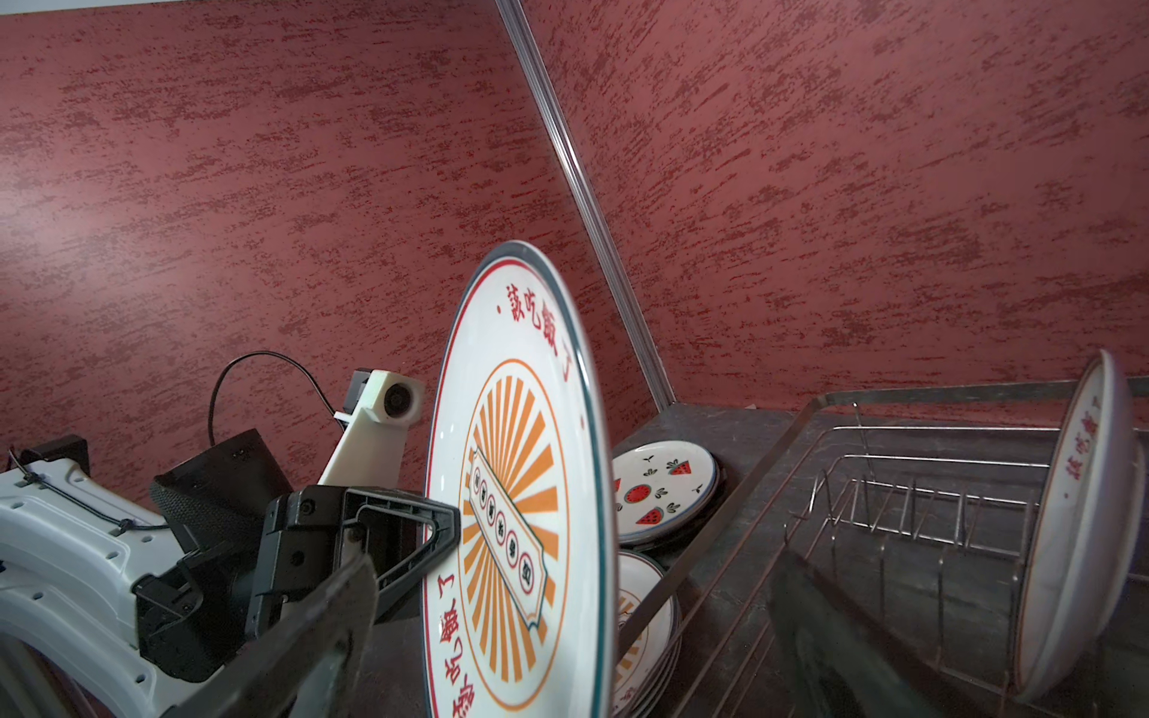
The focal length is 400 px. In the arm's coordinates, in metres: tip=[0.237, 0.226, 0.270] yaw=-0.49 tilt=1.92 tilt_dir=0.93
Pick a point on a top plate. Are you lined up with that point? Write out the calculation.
Top plate: at (520, 594)
Where the gripper would land, going straight down: (567, 589)
Gap right in the picture ≈ -0.023 m
Gap up in the picture ≈ 0.032 m
Picture right, in the arm's axes = (cos(yaw), sin(yaw)) = (cos(-0.49), sin(-0.49)) = (0.882, -0.471)
Picture up, in the arm's axes = (-sin(yaw), cos(yaw)) = (0.471, 0.882)
Move = gap right × picture right + gap up × picture up = -0.023 × (0.882, -0.471) + 0.032 × (0.471, 0.882) = (-0.005, 0.039) m
Goal = tip + move = (0.237, 0.226) + (-0.005, 0.039) = (0.232, 0.265) m
Length of the move = √((-0.005)² + 0.039²) = 0.039 m
Lined up (within 0.02 m)? 0.039 ≥ 0.02, so no
